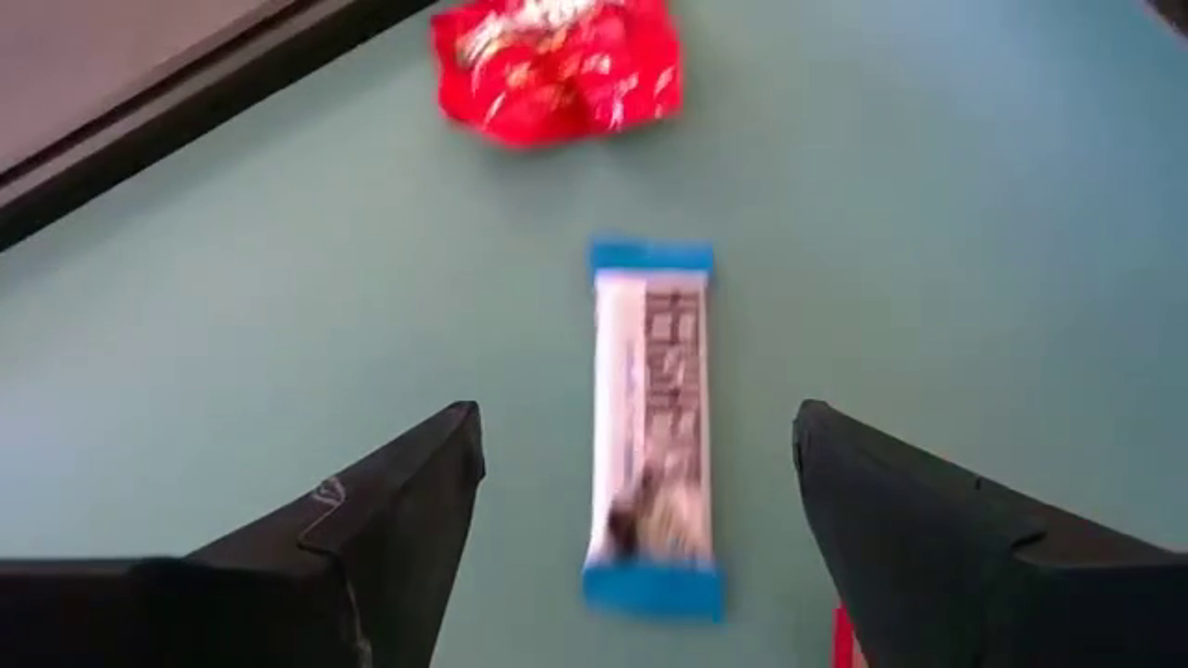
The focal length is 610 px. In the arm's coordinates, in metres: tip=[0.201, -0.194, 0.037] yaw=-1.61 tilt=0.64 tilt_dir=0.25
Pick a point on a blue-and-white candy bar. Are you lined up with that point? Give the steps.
Blue-and-white candy bar: pixel (654, 423)
Spot straight below the gripper: (672, 453)
Gap right in the picture ≈ -0.005 m
Gap up in the picture ≈ 0.009 m
Picture right, in the arm's axes = (cos(yaw), sin(yaw)) = (cos(-1.61), sin(-1.61)) = (-0.039, -0.999)
Picture up, in the arm's axes = (-sin(yaw), cos(yaw)) = (0.999, -0.039)
Move = gap right × picture right + gap up × picture up = -0.005 × (-0.039, -0.999) + 0.009 × (0.999, -0.039) = (0.009, 0.005) m
Target = tip + move = (0.201, -0.194) + (0.009, 0.005) = (0.210, -0.189) m
Length of the move = √(0.009² + 0.005²) = 0.010 m
Lined up (within 0.02 m)? 0.010 < 0.02, so yes
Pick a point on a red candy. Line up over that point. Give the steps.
Red candy: pixel (554, 65)
Spot straight below the gripper: (672, 453)
Gap right in the picture ≈ -0.030 m
Gap up in the picture ≈ 0.114 m
Picture right, in the arm's axes = (cos(yaw), sin(yaw)) = (cos(-1.61), sin(-1.61)) = (-0.039, -0.999)
Picture up, in the arm's axes = (-sin(yaw), cos(yaw)) = (0.999, -0.039)
Move = gap right × picture right + gap up × picture up = -0.030 × (-0.039, -0.999) + 0.114 × (0.999, -0.039) = (0.115, 0.026) m
Target = tip + move = (0.201, -0.194) + (0.115, 0.026) = (0.316, -0.168) m
Length of the move = √(0.115² + 0.026²) = 0.118 m
Lined up before moving (within 0.02 m)? 0.118 ≥ 0.02, so no
